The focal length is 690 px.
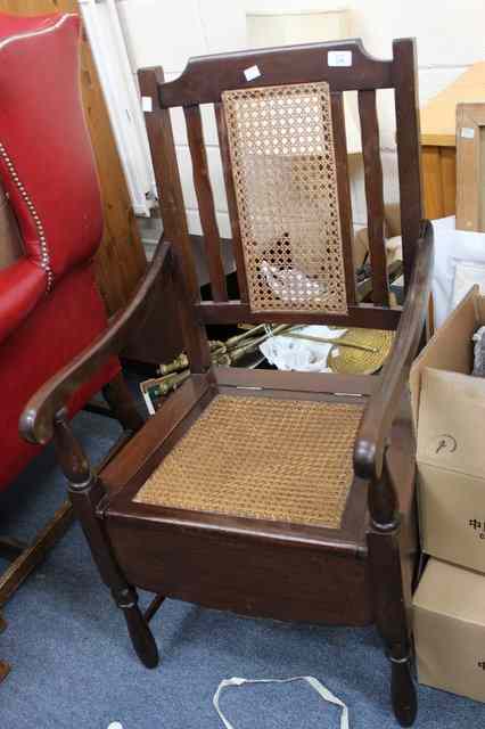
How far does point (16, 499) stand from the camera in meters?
1.88

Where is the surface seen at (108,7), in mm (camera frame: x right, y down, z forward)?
(-365, -975, 1890)

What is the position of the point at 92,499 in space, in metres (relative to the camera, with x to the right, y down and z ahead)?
(-0.24, 0.22, 1.11)

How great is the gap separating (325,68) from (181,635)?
3.60 ft

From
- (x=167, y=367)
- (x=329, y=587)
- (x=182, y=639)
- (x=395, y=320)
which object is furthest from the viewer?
(x=167, y=367)

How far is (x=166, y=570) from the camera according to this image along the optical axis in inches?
44.4

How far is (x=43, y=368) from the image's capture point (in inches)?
59.2

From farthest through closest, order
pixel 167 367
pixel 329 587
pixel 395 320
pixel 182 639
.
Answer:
pixel 167 367, pixel 182 639, pixel 395 320, pixel 329 587

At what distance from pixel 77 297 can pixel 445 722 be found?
113cm

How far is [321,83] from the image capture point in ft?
3.55

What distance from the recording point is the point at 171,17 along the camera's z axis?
1842 mm

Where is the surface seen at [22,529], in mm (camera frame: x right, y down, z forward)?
(-564, 421, 1771)

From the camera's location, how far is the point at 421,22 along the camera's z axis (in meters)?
1.50

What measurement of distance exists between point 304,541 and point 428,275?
1.47 ft

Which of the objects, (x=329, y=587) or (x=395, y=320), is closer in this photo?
(x=329, y=587)

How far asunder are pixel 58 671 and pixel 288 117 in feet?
3.78

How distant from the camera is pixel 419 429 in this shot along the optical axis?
1.03 meters

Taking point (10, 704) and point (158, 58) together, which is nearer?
point (10, 704)

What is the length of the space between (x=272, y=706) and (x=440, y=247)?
0.89 meters

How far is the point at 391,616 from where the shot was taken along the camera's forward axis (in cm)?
98

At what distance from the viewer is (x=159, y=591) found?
117 cm

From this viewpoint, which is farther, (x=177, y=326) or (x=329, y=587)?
(x=177, y=326)

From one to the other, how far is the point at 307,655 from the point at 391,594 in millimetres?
453
